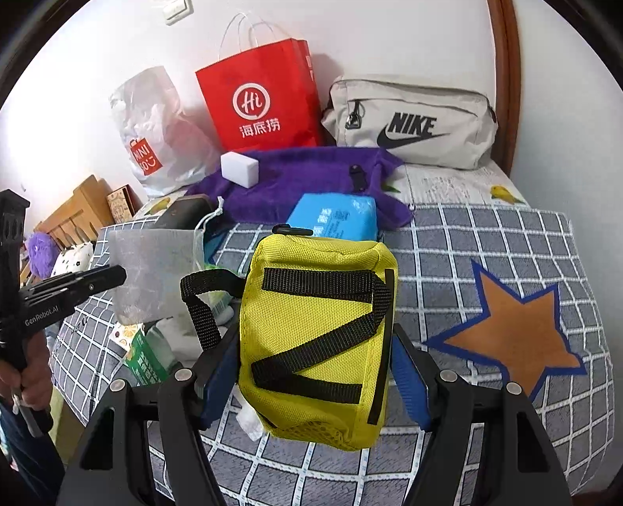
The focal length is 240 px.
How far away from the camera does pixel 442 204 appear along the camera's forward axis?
29.8cm

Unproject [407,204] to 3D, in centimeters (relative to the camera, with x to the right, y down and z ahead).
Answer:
(13.2, -6.8, 31.5)

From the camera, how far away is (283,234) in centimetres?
11.1

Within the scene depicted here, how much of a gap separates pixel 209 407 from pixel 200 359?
0.071 ft

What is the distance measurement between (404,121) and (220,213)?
1.180ft

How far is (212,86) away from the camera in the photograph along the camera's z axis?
406 millimetres

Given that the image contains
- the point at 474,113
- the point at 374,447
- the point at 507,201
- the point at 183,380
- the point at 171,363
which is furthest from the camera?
the point at 474,113

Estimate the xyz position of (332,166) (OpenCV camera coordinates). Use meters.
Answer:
(0.040, -0.166, 0.445)

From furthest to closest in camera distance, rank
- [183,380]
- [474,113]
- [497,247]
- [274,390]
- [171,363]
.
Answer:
1. [474,113]
2. [497,247]
3. [171,363]
4. [274,390]
5. [183,380]

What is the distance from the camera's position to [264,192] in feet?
1.371

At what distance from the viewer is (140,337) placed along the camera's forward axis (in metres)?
0.219

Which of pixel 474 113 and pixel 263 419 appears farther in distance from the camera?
pixel 474 113

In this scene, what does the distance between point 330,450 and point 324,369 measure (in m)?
0.101

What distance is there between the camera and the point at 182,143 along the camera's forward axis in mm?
458

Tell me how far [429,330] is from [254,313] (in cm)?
16.3

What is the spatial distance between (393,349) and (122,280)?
0.221 metres

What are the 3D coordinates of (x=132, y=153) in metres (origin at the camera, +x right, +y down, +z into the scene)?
(-0.443, -0.253, 0.446)

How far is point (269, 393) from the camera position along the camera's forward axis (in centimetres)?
9.0

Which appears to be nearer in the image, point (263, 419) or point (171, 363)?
point (263, 419)

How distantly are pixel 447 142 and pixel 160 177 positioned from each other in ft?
2.076

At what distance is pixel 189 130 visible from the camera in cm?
46.6

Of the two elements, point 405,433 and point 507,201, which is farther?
point 507,201

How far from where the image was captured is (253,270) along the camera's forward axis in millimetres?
106
